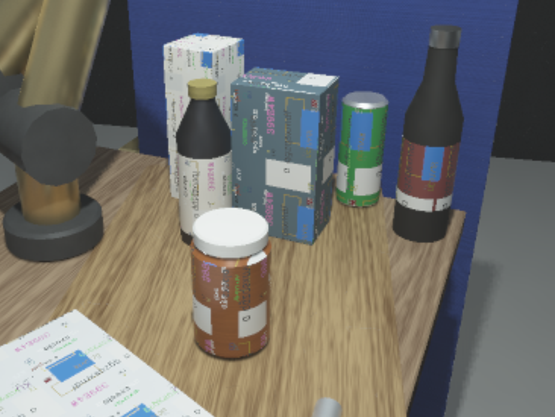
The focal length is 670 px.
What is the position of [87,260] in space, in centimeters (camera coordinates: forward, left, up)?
(71.3, 20.6, -5.6)

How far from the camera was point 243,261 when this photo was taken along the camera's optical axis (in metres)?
0.535

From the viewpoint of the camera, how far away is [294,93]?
68.0cm

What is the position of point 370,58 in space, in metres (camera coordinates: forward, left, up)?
(0.977, -0.133, 0.216)

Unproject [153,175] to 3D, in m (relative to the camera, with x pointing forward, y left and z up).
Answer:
(0.908, 0.169, 0.046)

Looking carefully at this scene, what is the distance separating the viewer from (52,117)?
0.645 meters

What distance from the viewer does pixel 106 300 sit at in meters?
0.649

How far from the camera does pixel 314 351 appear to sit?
595 mm

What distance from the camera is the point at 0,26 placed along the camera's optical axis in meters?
0.662

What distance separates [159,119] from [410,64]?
436 millimetres

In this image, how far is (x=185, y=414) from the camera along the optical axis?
0.498 m

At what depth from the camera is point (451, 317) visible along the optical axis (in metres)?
1.119

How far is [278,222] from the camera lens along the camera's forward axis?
0.755 meters

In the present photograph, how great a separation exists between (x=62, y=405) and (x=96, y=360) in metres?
0.054
